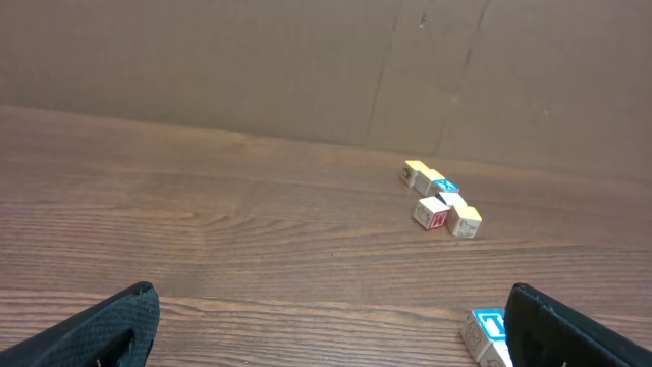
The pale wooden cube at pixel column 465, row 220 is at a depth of 0.417m.
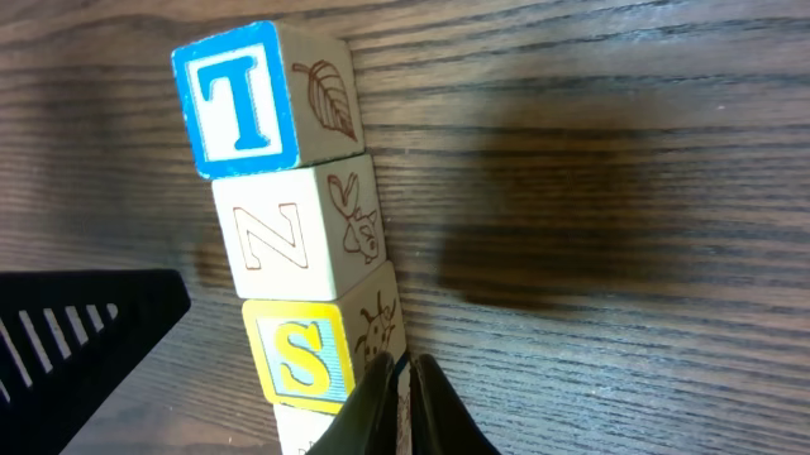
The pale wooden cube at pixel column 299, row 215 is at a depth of 0.090m.
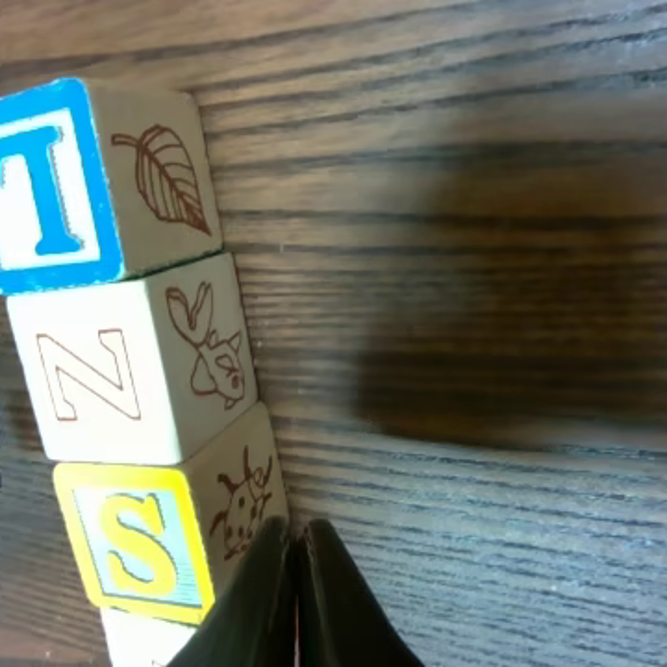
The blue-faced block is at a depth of 0.087m.
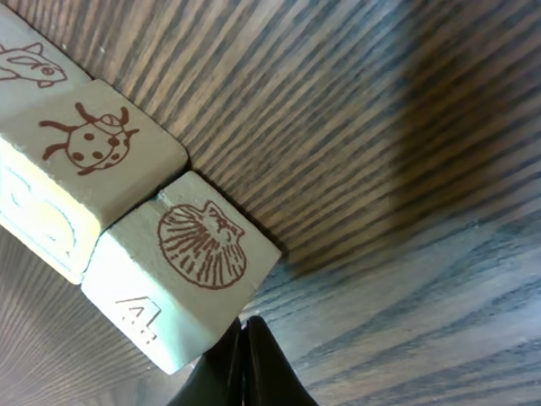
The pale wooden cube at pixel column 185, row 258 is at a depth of 0.078m.
